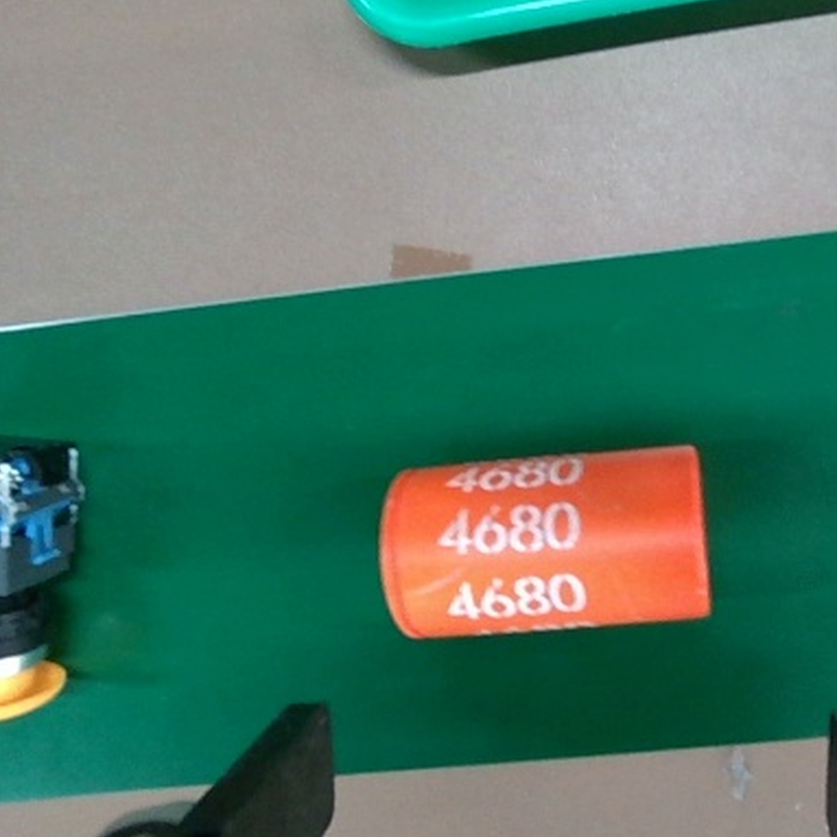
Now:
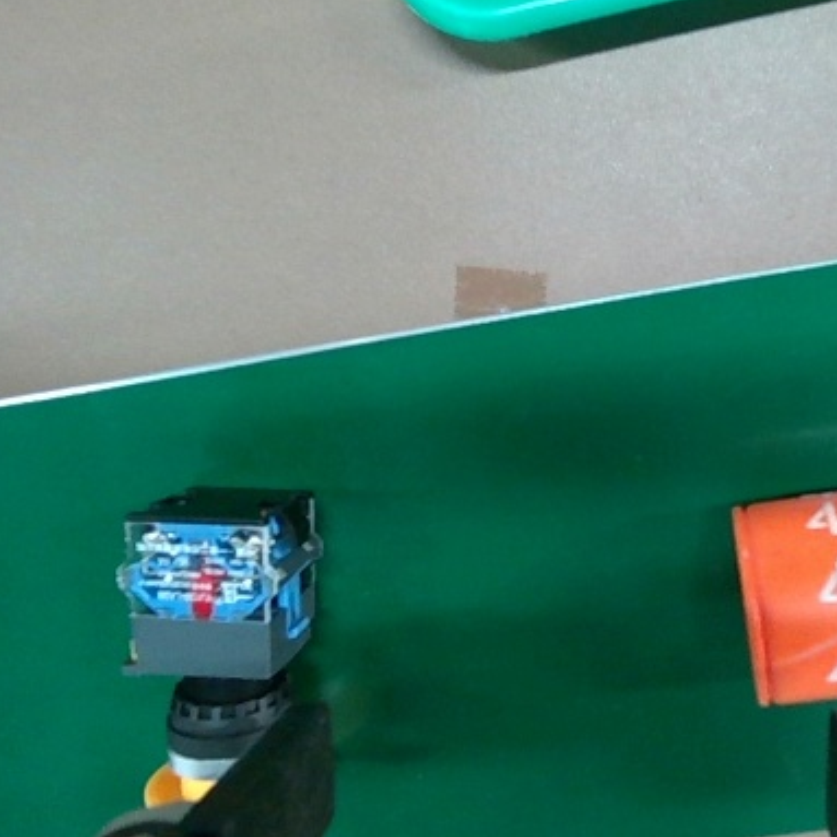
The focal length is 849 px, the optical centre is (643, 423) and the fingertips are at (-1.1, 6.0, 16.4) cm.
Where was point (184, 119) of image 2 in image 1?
[160, 102]
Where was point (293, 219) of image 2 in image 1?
[251, 196]
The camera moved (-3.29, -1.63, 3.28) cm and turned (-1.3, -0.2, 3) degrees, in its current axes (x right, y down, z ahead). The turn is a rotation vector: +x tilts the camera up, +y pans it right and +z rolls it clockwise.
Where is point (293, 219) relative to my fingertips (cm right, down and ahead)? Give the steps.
In image 1: (251, 196)
Lens distortion: small
With the camera's turn undone = (251, 196) rotated by (1.3, 0.2, -3) degrees = (240, 197)
Shift in x = 240 - 293 = -53 px
Pixels from centre = 240 - 643 = -403 px
Depth = (focal length × move right - pixels from centre × move ahead) / shift = (849 × (-3.29) - (-403) × 3.28) / (-53) = (-2793.21 - (-1321.84)) / (-53) = -1471.37 / (-53) = 27.8 cm
Right of the camera = (x - centre x) × depth / focal length = (293 - 643) × 27.8 / 849 = -11.5 cm
Down from the camera = (y - centre y) × depth / focal length = (219 - 423) × 27.8 / 849 = -6.7 cm
From the fingertips = (right, down, depth) - fingertips = (-11.5, -6.7, 27.8) - (-1.1, 6.0, 16.4) = (-10.4, -12.7, 11.4) cm
If I closed now, would that point be between the fingertips? no
